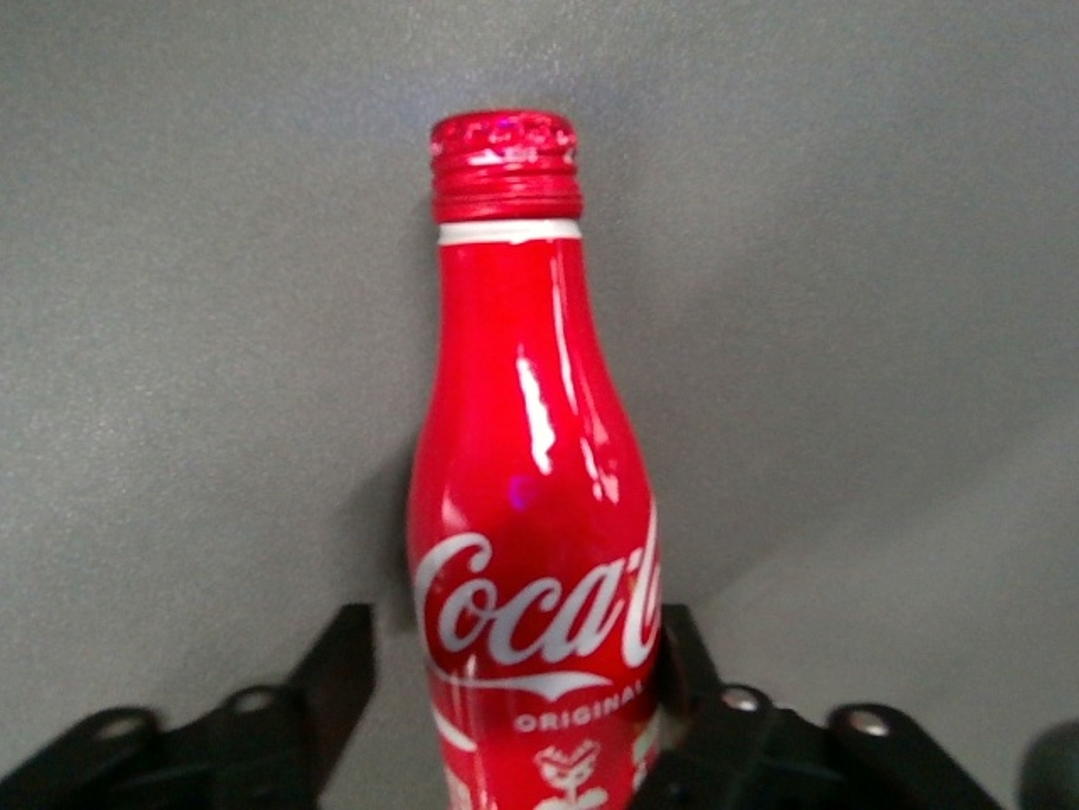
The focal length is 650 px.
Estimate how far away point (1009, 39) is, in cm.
15.6
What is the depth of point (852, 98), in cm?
15.3
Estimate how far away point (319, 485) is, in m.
0.152
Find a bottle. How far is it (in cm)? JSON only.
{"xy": [533, 556], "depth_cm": 11.1}
